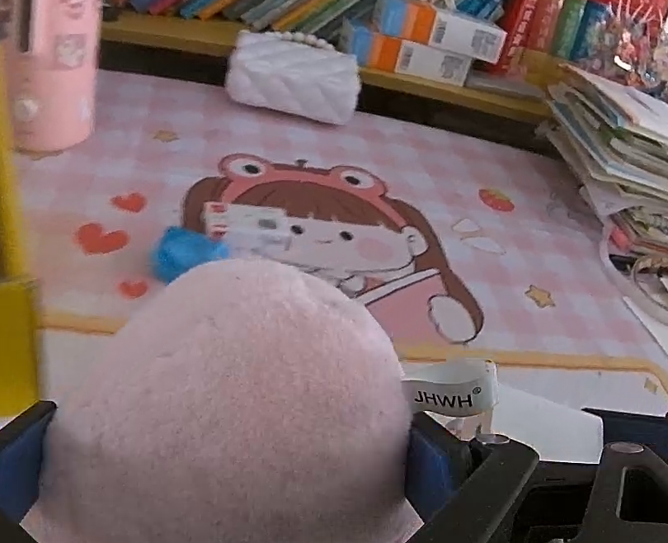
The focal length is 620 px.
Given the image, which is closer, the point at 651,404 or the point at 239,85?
the point at 651,404

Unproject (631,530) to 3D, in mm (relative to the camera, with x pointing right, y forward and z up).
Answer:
(41, 71, -34)

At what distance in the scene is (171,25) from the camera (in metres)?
0.615

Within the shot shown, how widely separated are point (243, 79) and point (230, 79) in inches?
0.53

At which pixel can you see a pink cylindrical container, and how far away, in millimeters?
[51, 39], 373 millimeters

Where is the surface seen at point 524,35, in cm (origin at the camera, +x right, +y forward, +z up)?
(24.8, 70.9, 28.9)

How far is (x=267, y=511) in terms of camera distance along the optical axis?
109 mm

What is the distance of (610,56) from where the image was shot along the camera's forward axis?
67.9 cm

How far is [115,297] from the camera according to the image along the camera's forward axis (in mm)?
331

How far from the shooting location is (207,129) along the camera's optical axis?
20.53 inches

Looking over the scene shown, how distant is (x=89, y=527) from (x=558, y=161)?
2.320 feet

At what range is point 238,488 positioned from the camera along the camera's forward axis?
0.108 m

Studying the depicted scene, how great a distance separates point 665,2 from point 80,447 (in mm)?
884

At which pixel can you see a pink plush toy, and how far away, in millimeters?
(229,399), 110 millimeters

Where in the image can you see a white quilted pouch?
(290, 79)

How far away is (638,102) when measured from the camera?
0.578 m

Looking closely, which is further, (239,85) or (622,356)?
(239,85)

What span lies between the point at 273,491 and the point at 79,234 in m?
0.302

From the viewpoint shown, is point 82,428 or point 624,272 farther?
point 624,272

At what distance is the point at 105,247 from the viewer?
362mm
